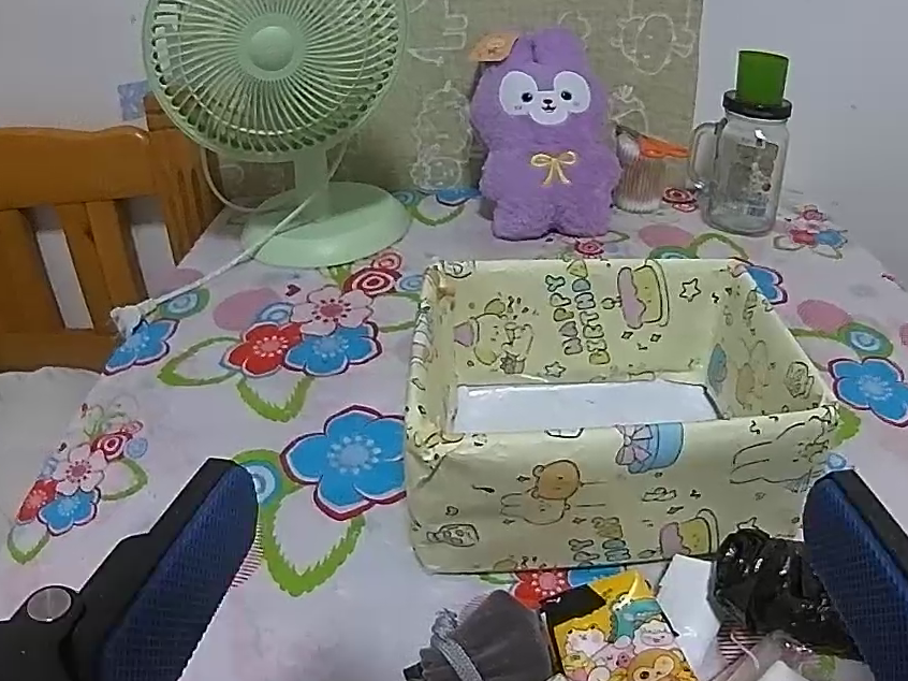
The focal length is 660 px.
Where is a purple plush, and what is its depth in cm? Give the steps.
Pixel: (546, 139)
Opposite edges: (481, 143), (613, 129)
Size in the image = sqrt((613 - 481)**2 + (143 - 129)**2) = 133 px
Real size ~ 13.2 cm
Distance from the camera = focal length * real size / size in the image = 660 * 13.2 / 133 = 65.5 cm
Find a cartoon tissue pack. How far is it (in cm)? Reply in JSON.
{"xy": [621, 643], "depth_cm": 23.9}
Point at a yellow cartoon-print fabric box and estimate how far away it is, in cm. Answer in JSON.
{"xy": [616, 493], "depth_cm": 27.1}
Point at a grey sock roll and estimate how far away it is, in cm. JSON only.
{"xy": [482, 660], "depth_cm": 22.9}
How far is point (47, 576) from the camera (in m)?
0.266
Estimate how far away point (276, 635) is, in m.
0.265
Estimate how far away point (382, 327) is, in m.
0.502
